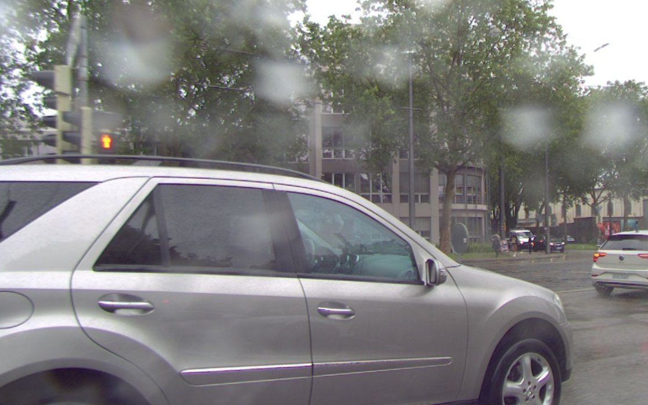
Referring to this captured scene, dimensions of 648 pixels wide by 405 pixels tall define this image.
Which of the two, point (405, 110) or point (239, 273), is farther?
point (405, 110)

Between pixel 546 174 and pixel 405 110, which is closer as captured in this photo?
pixel 405 110

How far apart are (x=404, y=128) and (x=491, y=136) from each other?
7.60 meters

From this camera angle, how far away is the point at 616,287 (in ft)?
37.0

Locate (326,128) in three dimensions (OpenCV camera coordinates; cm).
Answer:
(40, -654, 5308)

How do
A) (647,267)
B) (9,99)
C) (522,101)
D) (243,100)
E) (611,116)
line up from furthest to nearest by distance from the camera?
1. (611,116)
2. (522,101)
3. (243,100)
4. (9,99)
5. (647,267)

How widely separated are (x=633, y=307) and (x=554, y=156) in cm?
6541

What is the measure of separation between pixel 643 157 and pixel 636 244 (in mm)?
58670

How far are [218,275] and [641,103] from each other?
218 ft

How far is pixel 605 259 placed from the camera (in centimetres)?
1159

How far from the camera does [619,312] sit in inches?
444

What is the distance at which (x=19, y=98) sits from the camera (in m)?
32.9

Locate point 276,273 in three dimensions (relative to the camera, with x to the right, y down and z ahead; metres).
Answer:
(-0.24, 0.36, 2.99)

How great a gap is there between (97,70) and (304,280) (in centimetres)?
2322

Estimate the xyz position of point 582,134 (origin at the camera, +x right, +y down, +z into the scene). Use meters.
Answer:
(29.31, -7.41, 62.59)

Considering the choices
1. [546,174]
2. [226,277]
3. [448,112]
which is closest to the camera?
[226,277]

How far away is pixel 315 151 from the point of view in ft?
173

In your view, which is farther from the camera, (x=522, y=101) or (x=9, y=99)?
(x=522, y=101)

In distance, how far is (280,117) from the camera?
43864 millimetres

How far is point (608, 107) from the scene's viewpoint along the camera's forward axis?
6262cm

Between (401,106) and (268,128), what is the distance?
898cm

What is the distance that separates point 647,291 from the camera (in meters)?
11.1

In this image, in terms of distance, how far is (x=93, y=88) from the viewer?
82.6 feet
